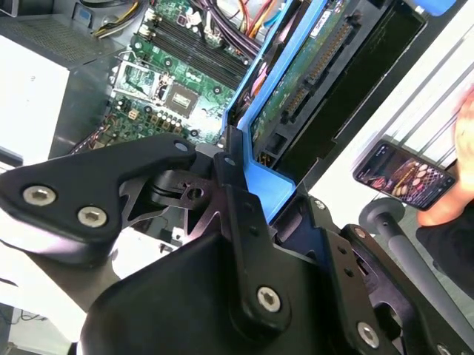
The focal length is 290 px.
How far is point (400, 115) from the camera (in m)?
0.439
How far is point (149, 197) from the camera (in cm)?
10.4
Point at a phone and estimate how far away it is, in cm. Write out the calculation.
Pixel: (394, 171)
Opposite edges: (394, 197), (415, 156)
Size in pixels = √((415 - 394)² + (197 - 156)²) = 46 px
Real size ≈ 7.9 cm
Depth = focal length × real size / size in pixels = 290 × 7.9 / 46 = 49.8 cm
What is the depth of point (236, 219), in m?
0.082
